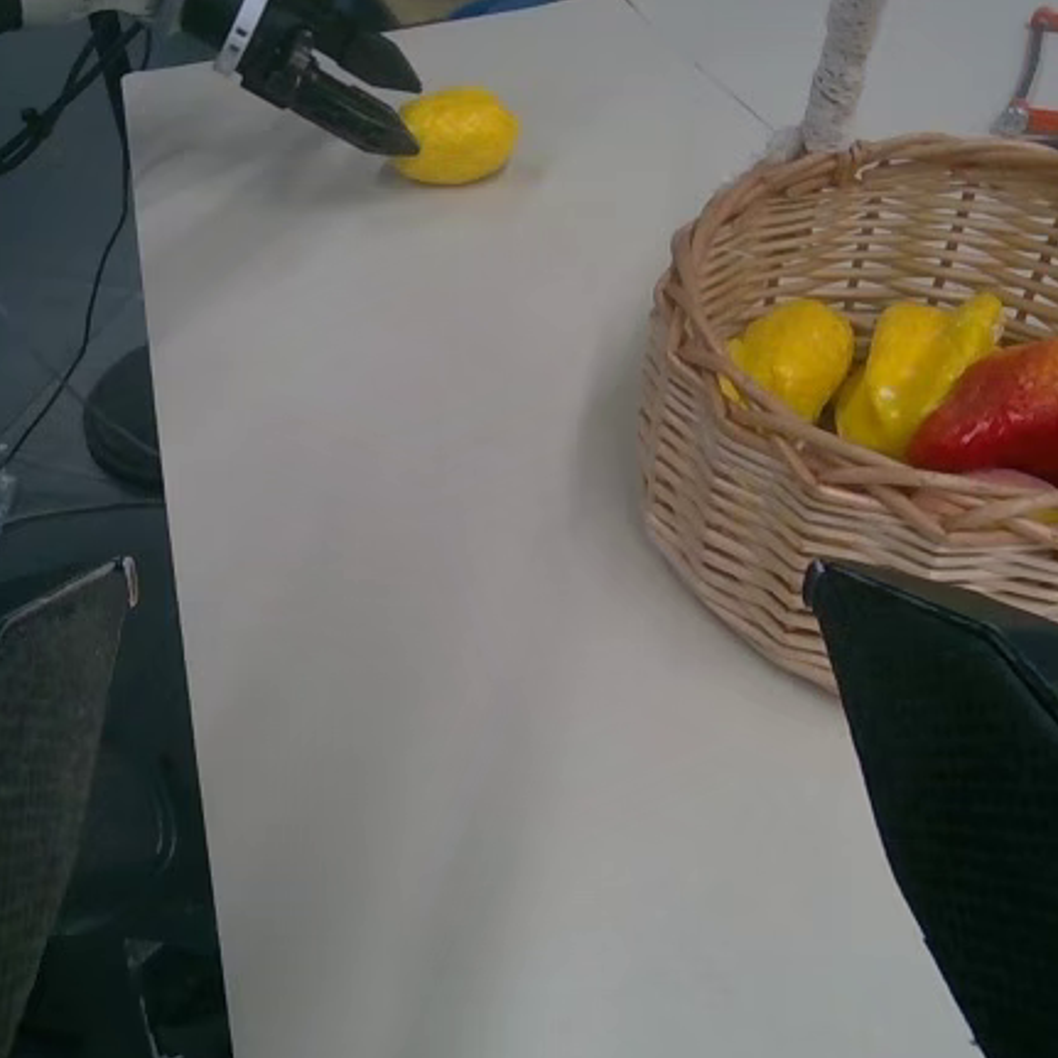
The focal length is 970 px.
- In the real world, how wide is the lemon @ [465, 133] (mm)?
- Something like 54 millimeters.
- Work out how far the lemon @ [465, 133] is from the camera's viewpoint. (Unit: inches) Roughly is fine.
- It's about 20 inches away.
